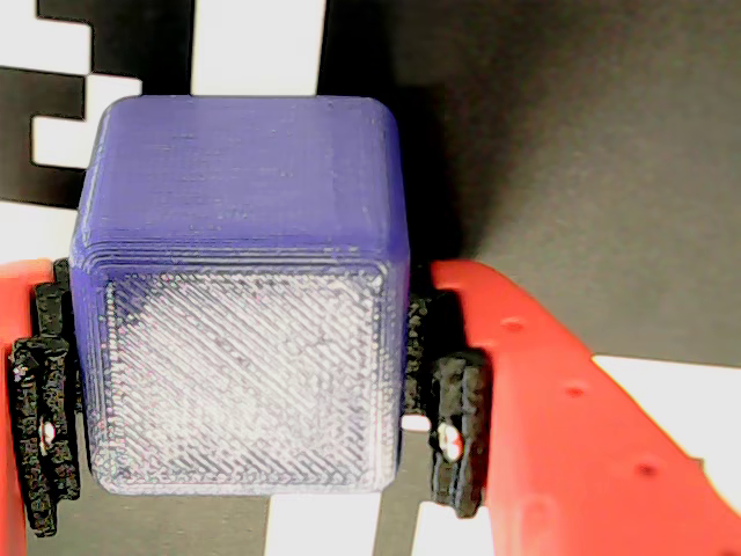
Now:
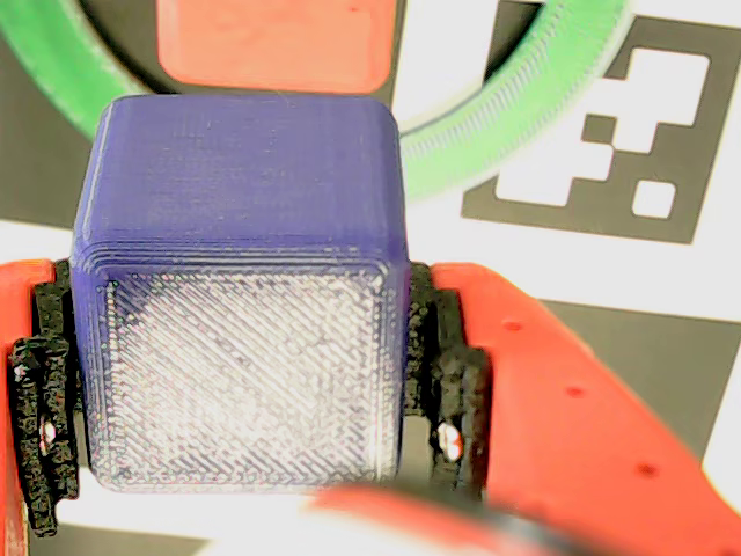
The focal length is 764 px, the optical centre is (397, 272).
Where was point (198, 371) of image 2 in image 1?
moved
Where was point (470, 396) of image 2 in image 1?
moved
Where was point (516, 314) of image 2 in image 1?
moved
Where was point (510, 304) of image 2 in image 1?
moved
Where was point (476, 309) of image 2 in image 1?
moved
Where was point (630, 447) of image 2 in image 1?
moved
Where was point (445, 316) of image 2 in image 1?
moved
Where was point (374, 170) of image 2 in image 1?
moved
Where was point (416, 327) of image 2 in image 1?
moved
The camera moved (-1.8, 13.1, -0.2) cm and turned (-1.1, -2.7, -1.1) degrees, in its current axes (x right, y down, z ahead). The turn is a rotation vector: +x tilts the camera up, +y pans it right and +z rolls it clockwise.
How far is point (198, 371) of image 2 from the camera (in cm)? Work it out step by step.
Same point in image 1: it moved, so can't triangulate
Depth by eye: about 10.7 cm
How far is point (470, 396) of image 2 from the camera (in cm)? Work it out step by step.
Same point in image 1: it moved, so can't triangulate
Depth by eye: about 10.0 cm
